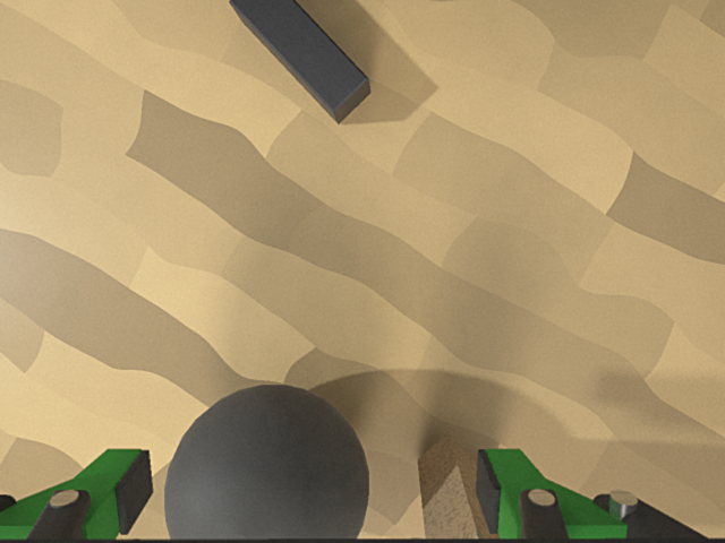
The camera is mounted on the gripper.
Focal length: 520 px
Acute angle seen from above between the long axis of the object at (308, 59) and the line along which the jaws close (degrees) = 47 degrees
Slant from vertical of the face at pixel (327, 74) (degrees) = 90 degrees
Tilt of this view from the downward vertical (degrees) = 4 degrees
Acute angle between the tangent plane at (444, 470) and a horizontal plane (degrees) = 90 degrees
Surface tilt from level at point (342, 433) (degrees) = 80 degrees
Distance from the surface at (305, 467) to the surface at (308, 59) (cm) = 13.6 cm
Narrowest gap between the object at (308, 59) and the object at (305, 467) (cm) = 9.7 cm
